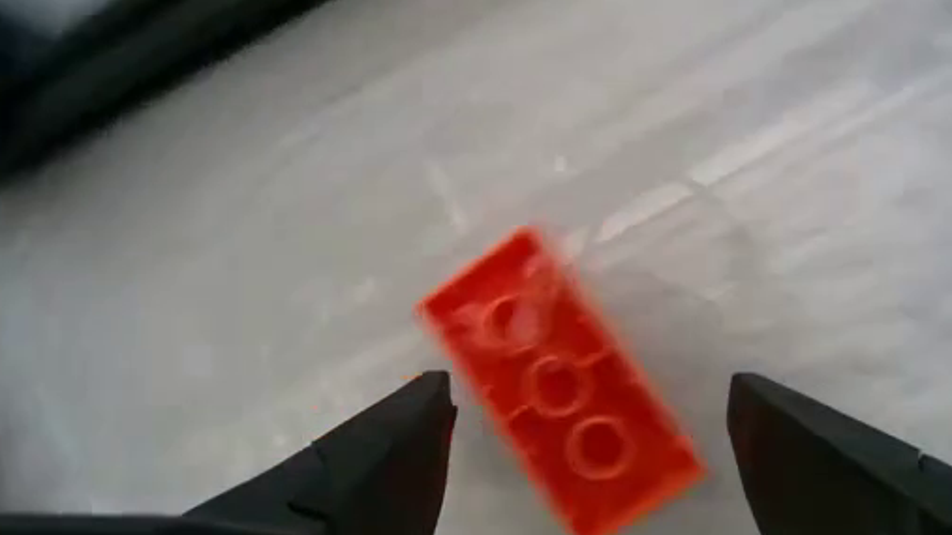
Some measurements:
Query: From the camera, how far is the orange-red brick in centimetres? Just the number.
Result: 12.9
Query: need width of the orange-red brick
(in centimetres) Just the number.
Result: 3.1
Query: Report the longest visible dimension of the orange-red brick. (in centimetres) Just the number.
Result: 6.4
